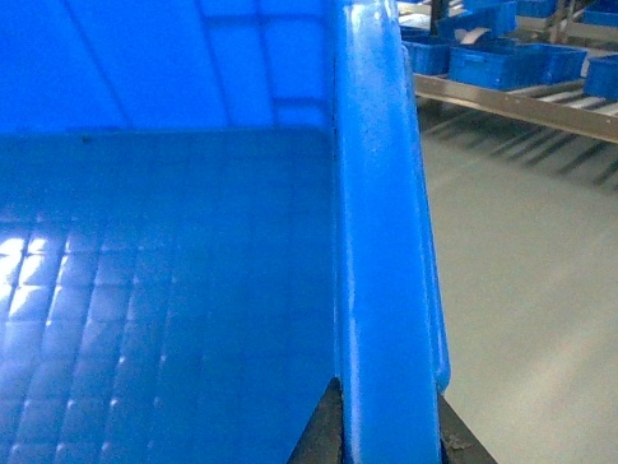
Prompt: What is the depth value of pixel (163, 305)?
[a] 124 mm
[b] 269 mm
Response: b

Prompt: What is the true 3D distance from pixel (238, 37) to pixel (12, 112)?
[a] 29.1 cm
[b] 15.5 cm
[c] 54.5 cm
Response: b

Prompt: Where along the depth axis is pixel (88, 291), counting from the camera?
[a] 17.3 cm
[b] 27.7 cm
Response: b

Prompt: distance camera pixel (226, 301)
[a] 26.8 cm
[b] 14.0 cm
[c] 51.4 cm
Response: a

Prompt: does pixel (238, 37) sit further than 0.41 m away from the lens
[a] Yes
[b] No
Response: b

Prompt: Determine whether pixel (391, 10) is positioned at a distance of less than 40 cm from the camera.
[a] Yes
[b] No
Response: a

